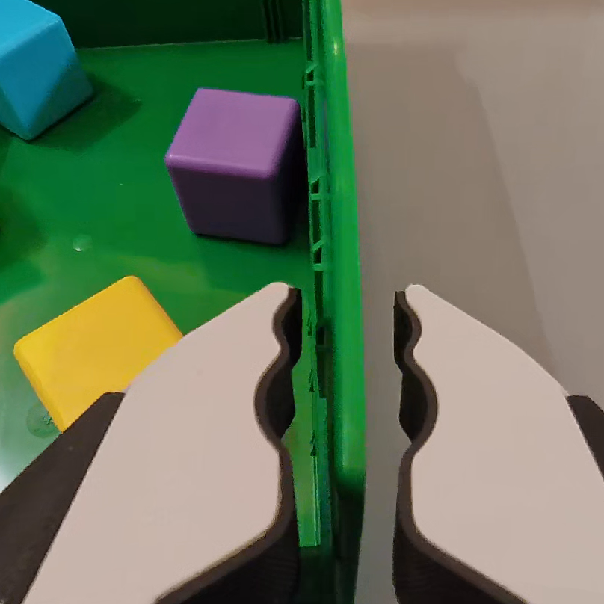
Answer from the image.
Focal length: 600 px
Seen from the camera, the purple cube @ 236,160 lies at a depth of 21.8 centimetres.
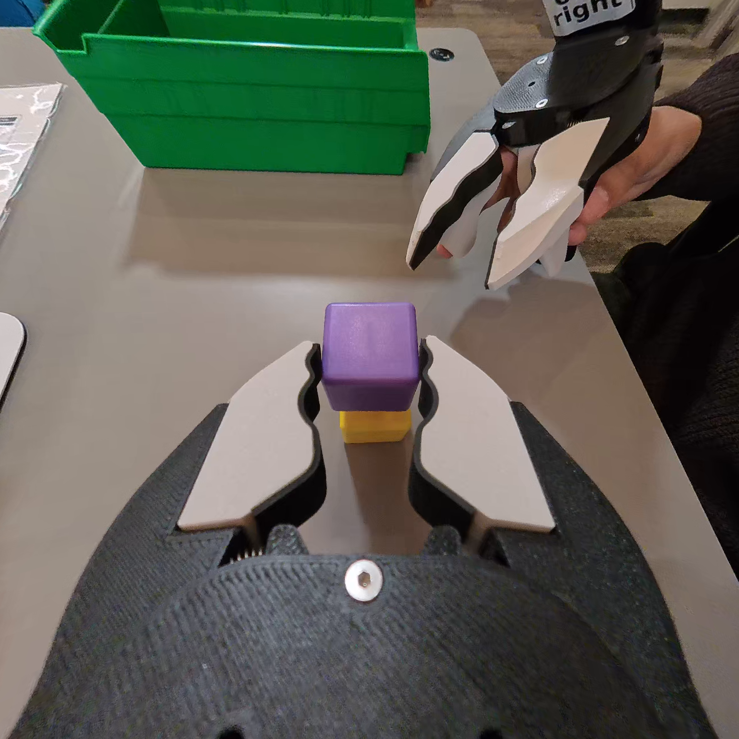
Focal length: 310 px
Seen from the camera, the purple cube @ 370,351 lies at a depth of 13.1 centimetres.
